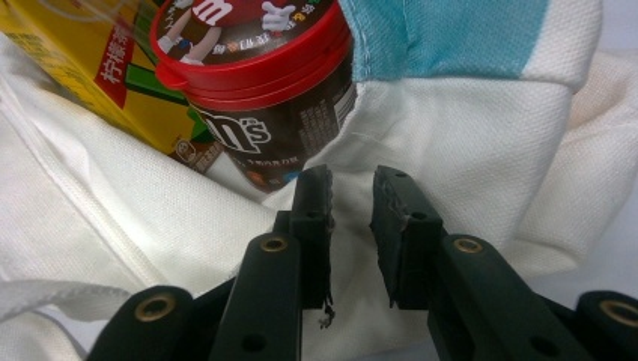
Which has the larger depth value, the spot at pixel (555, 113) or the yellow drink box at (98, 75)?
yellow drink box at (98, 75)
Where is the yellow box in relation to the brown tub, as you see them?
Next to it, on the left
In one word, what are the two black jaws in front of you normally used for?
Gripping
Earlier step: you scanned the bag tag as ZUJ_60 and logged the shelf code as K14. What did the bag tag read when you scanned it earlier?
The bag tag read ZUJ_60.
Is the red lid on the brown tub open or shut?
Shut
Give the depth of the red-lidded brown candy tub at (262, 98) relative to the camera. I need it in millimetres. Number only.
82
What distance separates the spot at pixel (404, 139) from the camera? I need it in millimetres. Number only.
100
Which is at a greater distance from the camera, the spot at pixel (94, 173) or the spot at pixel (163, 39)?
spot at pixel (94, 173)
